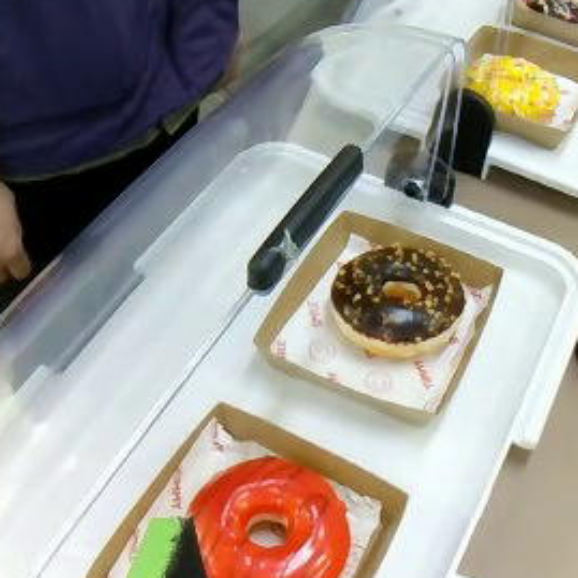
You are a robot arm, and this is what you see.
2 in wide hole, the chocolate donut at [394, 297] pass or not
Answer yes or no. No.
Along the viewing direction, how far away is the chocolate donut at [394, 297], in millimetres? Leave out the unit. 535
